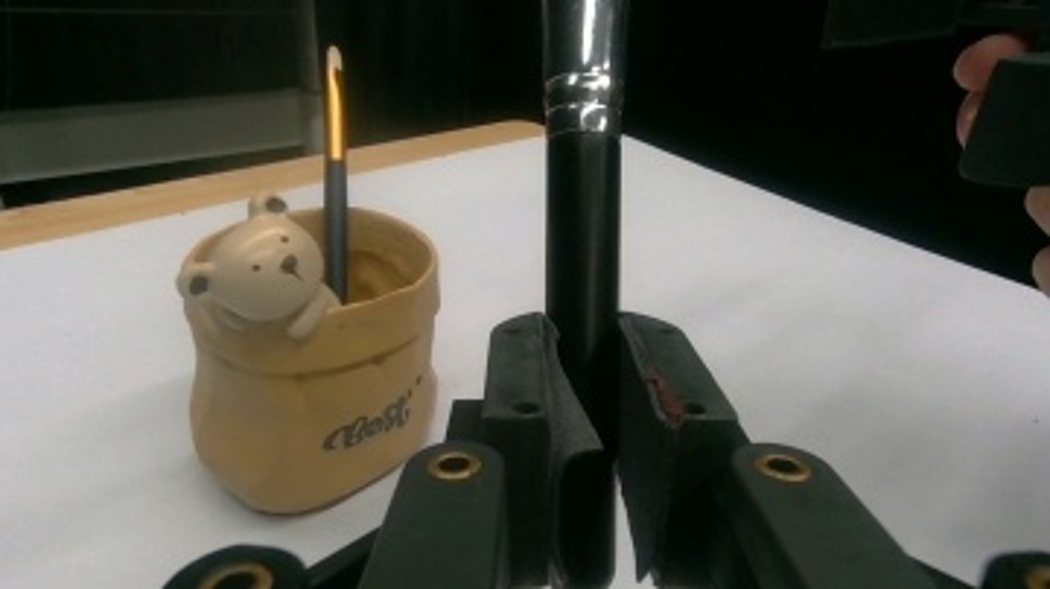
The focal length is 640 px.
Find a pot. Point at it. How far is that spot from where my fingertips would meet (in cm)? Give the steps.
Where the fingertips would meet: at (574, 381), depth ~ 11.4 cm
Pot: at (310, 412), depth ~ 18.6 cm
Ahead = object depth - fingertip depth = 18.6 - 11.4 = 7.2 cm
Right of the fingertips ~ -7.1 cm
Down from the fingertips ~ 1.4 cm
Distance = sqrt(ahead**2 + right**2 + down**2) = sqrt(7.2**2 + (-7.1)**2 + 1.4**2) = 10.2 cm
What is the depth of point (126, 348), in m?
0.270
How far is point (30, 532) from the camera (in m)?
0.194
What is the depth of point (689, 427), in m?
0.071
